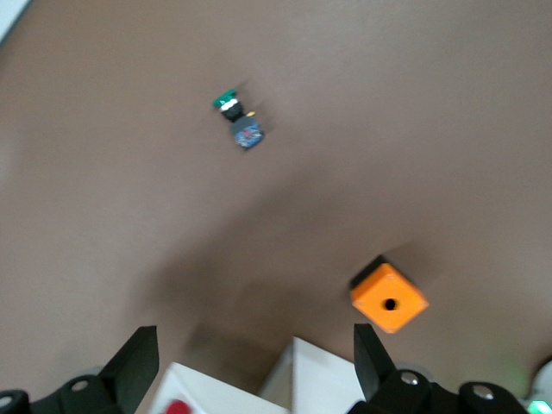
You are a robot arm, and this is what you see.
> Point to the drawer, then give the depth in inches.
Not in the image
> Where in the image can you see the green-capped button?
(237, 121)
> How much distance separates the camera from point (261, 184)?
19.9 inches
